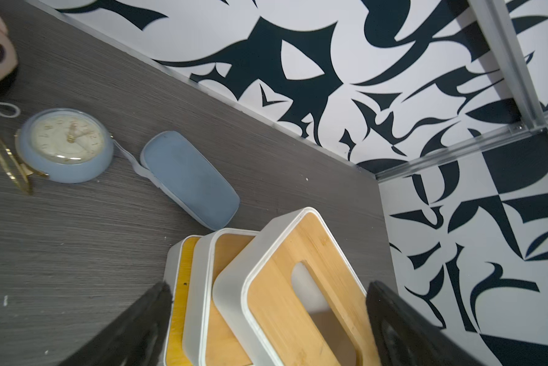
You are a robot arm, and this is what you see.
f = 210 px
Question: If the blue-grey soft pouch and the yellow strip swapped places, would the blue-grey soft pouch look bigger to the camera afterward?
Answer: yes

Question: To come at the blue-grey soft pouch from its side facing away from the gripper, should you approach it from its left or right, in the camera's view?
Answer: left

Question: Would a person facing the camera need to reach to their right to get the yellow strip?
Answer: yes

Question: A list sorted from nearest to farthest from the camera puts the yellow strip before the blue-grey soft pouch. Is that order correct or wrong?
Answer: correct

Question: Say someone nudges the yellow strip straight away from the middle of the picture. Would it slide right or left?
Answer: left

